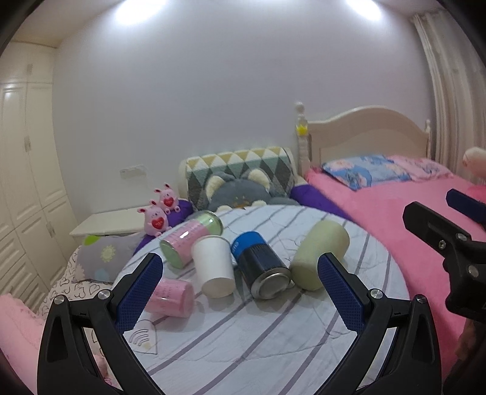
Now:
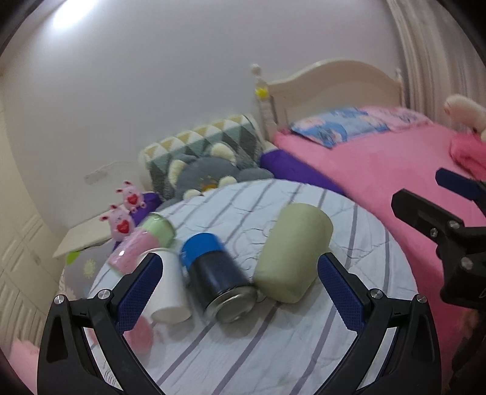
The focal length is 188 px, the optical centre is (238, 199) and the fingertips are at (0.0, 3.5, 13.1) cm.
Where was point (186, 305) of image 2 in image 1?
[234, 281]
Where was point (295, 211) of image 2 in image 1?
[325, 226]
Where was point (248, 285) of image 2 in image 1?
[287, 269]
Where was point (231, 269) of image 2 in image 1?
[275, 257]
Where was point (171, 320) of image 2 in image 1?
[216, 293]
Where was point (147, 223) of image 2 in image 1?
[201, 218]
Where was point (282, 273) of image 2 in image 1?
[313, 262]
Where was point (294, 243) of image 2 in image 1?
[323, 244]
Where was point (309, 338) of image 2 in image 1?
[325, 317]
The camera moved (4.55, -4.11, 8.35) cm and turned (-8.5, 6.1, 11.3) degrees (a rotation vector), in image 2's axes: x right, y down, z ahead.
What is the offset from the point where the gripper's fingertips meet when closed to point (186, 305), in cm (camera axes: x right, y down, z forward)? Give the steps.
In image 1: (234, 281)
Lens distortion: too large to triangulate
Depth by eye ≈ 18.5 cm
Right of the camera ≈ -6.0 cm
Down from the camera ≈ 12.2 cm
From the fingertips = (right, down, depth) - fingertips = (-6.0, 12.2, 18.5) - (0.0, 3.5, 13.1) = (-6.0, 8.7, 5.4) cm
Between the fingers? no
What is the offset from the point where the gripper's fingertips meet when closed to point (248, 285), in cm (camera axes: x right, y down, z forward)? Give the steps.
In image 1: (287, 269)
Lens distortion: small
Corrected for the turn = (287, 269) rotated by (8.5, -6.1, -11.3) degrees = (274, 229)
Parallax in y = 229 - 285 = -56 px
Pixels from centre = 229 - 199 = 30 px
Depth = (focal length * move down - pixels from centre * move ahead) / parallax = (188 * (-4.11) - 30 * 8.35) / (-56) = (-772.68 - 250.5) / (-56) = -1023.18 / (-56) = 18.3 cm
Right of the camera ≈ 1.1 cm
Down from the camera ≈ 9.0 cm
From the fingertips = (right, down, depth) - fingertips = (1.1, 9.0, 18.3) - (0.0, 3.5, 13.1) = (1.1, 5.5, 5.2) cm
Between the fingers? no
